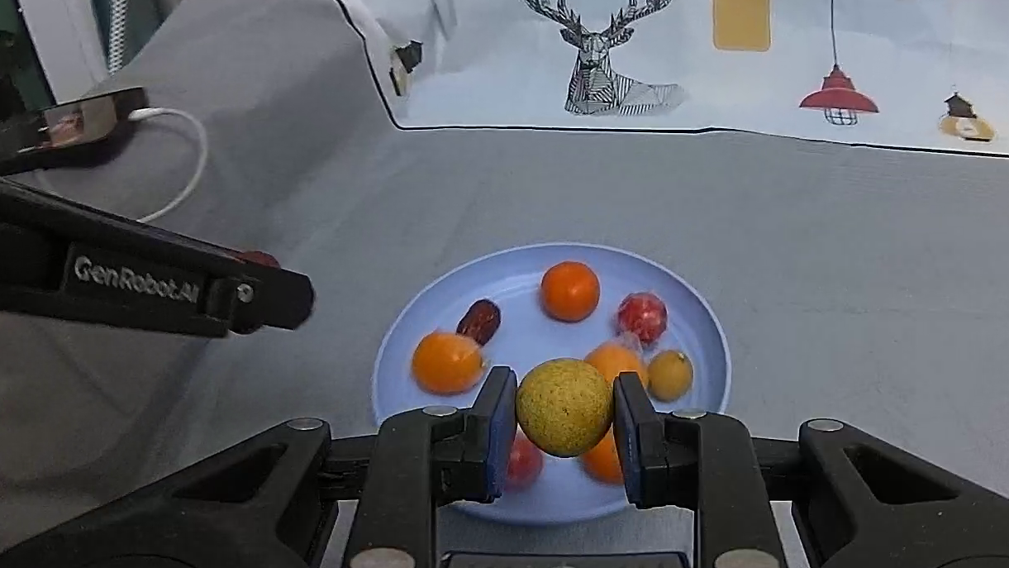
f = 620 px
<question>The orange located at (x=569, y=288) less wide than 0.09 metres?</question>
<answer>yes</answer>
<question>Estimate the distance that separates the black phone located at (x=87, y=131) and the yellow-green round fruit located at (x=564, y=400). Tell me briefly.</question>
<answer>Straight line: 0.378 metres.</answer>
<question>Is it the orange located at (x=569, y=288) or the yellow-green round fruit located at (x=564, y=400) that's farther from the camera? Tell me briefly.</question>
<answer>That's the orange.</answer>
